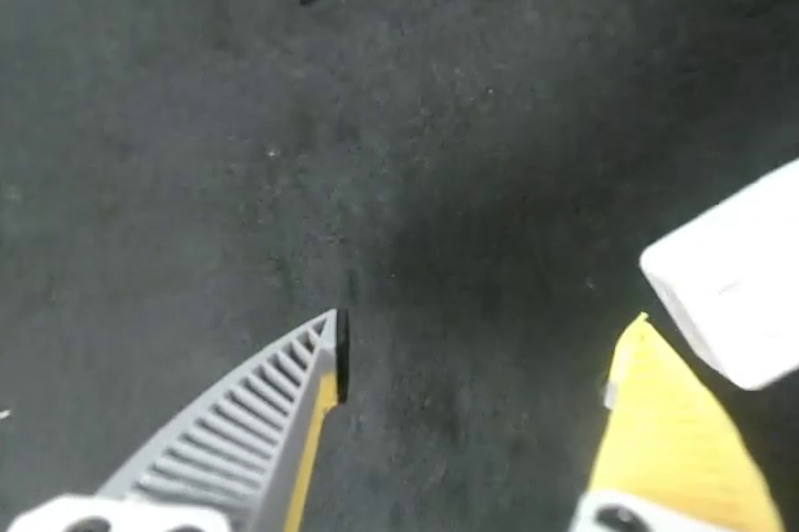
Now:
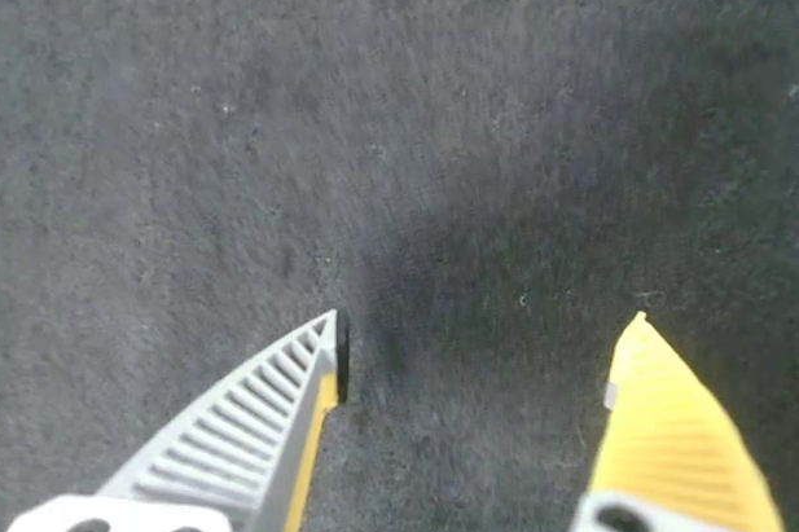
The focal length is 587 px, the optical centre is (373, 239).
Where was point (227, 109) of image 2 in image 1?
[273, 154]
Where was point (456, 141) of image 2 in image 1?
[493, 137]
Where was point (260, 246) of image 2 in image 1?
[328, 274]
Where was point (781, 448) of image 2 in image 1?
out of view
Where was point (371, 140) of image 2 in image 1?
[411, 153]
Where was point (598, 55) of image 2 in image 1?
[616, 24]
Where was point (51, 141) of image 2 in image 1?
[126, 216]
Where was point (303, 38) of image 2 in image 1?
[331, 74]
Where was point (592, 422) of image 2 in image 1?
hidden
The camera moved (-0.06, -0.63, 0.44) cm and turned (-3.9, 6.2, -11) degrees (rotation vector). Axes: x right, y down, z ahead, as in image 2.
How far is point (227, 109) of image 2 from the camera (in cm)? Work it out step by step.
Match in image 1: (273, 154)
Lens distortion: small
With the camera's turn undone = (273, 154) rotated by (3.9, -6.2, 11) degrees = (228, 86)
Parallax in y = 86 - 109 = -23 px
Pixels from centre = 86 - 239 = -153 px
Depth = (focal length * move down - pixels from centre * move ahead) / parallax = (587 * (-0.63) - (-153) * 0.44) / (-23) = (-369.81 - (-67.32)) / (-23) = -302.49 / (-23) = 13.2 cm
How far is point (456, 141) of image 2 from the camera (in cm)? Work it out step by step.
Match in image 1: (493, 137)
Lens distortion: small
With the camera's turn undone = (493, 137) rotated by (3.9, -6.2, 11) degrees = (450, 116)
Parallax in y = 116 - 141 = -25 px
Pixels from centre = 116 - 239 = -123 px
Depth = (focal length * move down - pixels from centre * move ahead) / parallax = (587 * (-0.63) - (-123) * 0.44) / (-25) = (-369.81 - (-54.12)) / (-25) = -315.69 / (-25) = 12.6 cm
